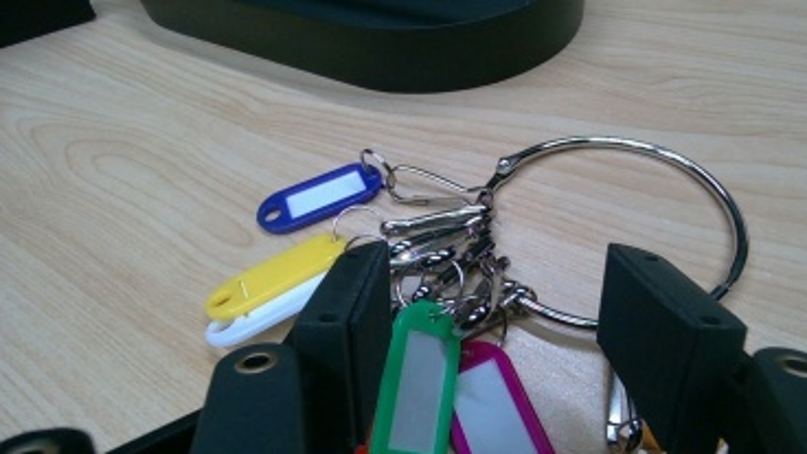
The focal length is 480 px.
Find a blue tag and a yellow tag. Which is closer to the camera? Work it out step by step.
Blue tag: at (314, 200), depth ≈ 17.4 cm
Yellow tag: at (301, 262), depth ≈ 15.1 cm
Compare the depths: 15.1 < 17.4
Closer: yellow tag
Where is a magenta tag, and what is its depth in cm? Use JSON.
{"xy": [501, 444], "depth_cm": 11.5}
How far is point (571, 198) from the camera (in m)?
0.169
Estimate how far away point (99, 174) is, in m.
0.200
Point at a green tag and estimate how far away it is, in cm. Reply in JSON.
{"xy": [408, 448], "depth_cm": 10.9}
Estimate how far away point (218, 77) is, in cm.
24.1
